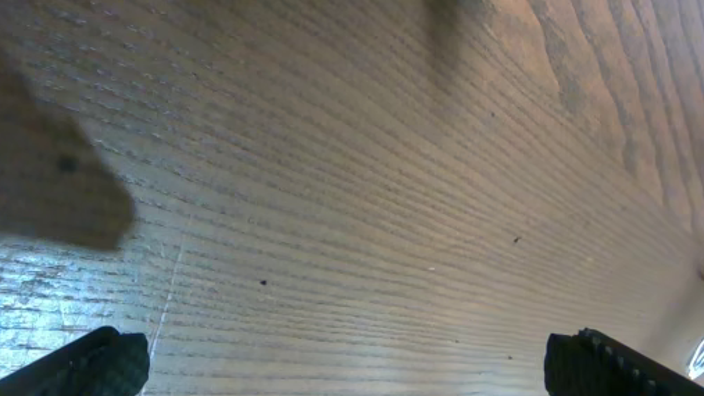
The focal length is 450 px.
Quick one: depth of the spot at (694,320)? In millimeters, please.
Approximately 570 mm.
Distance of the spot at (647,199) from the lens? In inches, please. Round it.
Looks like 11 in.
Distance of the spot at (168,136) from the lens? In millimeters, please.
Somewhere near 103 mm.
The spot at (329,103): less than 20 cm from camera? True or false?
true
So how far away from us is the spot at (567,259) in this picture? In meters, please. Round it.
That's 0.26 m.
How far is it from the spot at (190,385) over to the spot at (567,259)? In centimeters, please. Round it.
Estimated: 21 cm.
